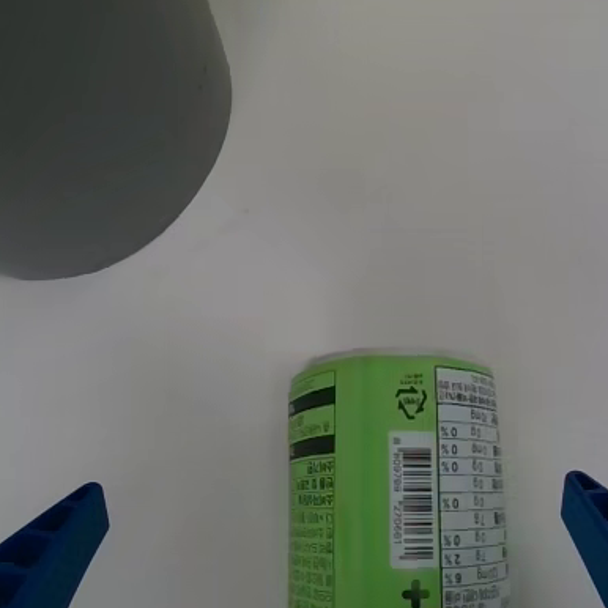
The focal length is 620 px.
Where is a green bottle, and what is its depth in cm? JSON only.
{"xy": [397, 569], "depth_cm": 15.3}
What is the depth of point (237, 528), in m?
0.223
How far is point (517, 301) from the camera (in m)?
0.224
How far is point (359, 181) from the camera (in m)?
0.251
